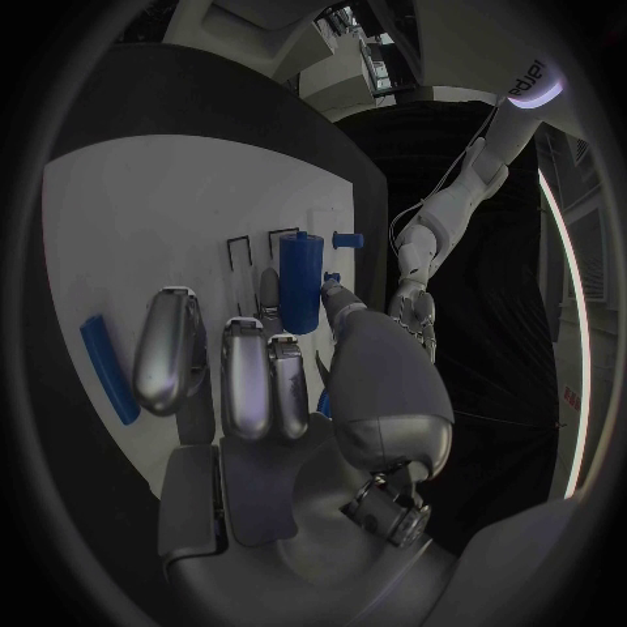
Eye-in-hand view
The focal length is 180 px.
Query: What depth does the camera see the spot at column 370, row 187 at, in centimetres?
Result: Depth: 39.0 cm.
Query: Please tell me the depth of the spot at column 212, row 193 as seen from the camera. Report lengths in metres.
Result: 0.104 m.
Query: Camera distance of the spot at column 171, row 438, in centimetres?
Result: It's 9.3 cm away.
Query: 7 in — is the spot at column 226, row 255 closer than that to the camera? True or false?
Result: True.
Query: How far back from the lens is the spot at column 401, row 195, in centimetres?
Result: The depth is 101.5 cm.
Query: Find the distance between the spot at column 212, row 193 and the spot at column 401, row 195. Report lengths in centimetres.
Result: 129.6 cm
